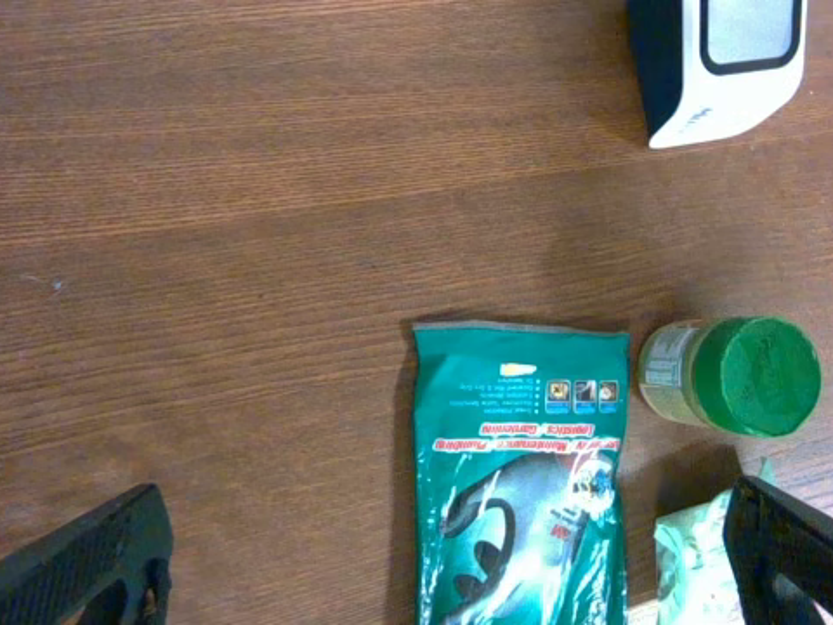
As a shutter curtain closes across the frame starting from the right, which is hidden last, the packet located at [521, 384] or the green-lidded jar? the packet
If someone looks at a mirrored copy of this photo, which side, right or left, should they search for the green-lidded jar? left
